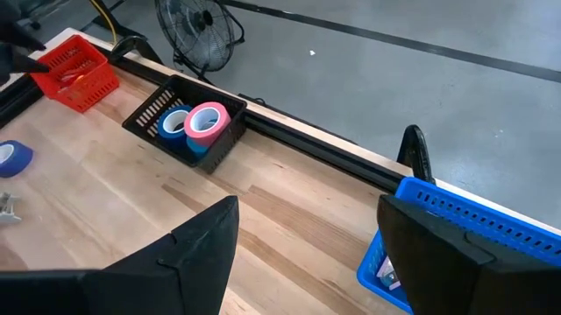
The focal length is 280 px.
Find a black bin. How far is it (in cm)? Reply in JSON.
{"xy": [181, 92], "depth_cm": 45.6}
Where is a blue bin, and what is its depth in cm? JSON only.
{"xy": [482, 220], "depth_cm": 25.9}
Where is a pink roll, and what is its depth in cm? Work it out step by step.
Pixel: (207, 121)
Opposite edges: (191, 137), (222, 106)
Apparent span = sqrt((222 - 191)^2 + (137 - 106)^2) = 44 px
Physical span: about 6.0 cm
Depth = focal length * physical span / apparent span = 280 * 6.0 / 44 = 38.2 cm
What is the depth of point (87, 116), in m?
0.513
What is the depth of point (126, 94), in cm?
52.6
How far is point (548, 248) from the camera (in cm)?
24.4
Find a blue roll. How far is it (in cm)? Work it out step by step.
Pixel: (16, 154)
Opposite edges: (16, 141), (16, 174)
Apparent span = 174 - 141 = 33 px
Physical span: about 5.6 cm
Depth = focal length * physical span / apparent span = 280 * 5.6 / 33 = 47.5 cm
